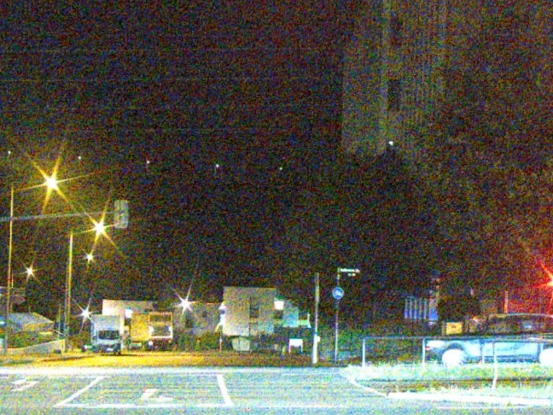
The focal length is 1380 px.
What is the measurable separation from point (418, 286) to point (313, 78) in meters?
30.0

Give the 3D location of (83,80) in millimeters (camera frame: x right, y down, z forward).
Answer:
(-4389, -2725, 31683)

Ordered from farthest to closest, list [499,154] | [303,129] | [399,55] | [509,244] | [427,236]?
[399,55] > [427,236] > [499,154] > [509,244] > [303,129]

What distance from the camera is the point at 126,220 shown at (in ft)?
173

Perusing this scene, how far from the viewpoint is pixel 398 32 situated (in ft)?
261

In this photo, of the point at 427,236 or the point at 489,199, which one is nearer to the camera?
the point at 489,199

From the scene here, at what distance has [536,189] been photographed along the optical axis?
51196 mm

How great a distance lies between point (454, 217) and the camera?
169 ft

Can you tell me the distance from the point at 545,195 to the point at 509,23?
6.71 metres

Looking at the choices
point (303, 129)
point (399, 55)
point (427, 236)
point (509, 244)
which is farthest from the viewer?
point (399, 55)

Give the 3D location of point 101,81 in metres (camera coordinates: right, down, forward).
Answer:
(-3.96, -2.70, 31.54)

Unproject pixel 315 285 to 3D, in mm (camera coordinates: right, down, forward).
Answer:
(1720, 3264, 60688)

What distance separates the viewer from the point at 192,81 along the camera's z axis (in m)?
31.5

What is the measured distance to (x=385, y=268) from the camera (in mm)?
58102

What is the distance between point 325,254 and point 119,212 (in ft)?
34.4

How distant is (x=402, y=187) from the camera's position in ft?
195

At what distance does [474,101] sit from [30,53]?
28314mm

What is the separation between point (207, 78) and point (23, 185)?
38529 millimetres

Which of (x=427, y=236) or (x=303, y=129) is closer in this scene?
(x=303, y=129)

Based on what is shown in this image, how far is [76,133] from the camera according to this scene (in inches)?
1245

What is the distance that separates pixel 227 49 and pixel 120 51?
2171 mm

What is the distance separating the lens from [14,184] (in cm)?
6840
